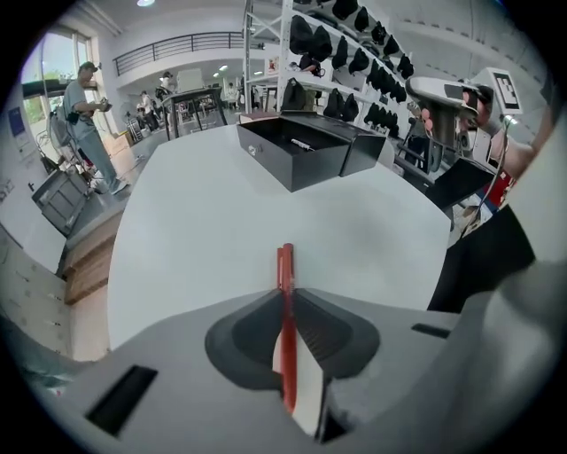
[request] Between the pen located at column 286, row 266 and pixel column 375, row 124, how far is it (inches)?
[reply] 75.6 inches.
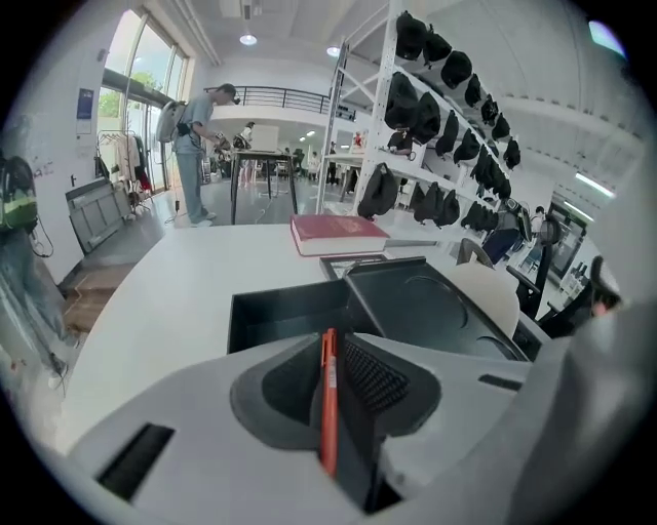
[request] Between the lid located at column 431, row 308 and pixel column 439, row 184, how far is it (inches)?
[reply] 37.6 inches.
